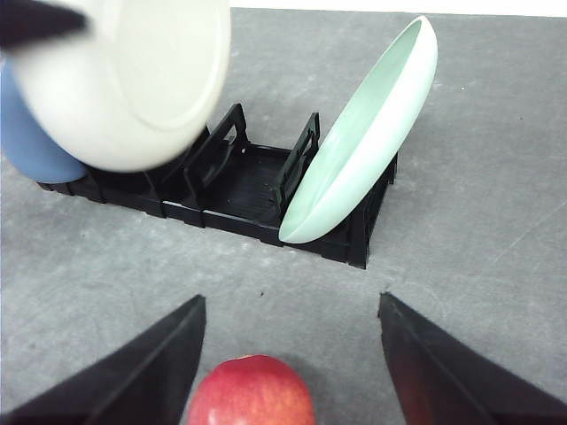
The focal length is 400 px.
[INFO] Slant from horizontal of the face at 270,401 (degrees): 28 deg
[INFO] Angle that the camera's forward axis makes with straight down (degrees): 42 deg
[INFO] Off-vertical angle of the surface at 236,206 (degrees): 88 deg
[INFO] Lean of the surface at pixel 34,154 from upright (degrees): 14 deg
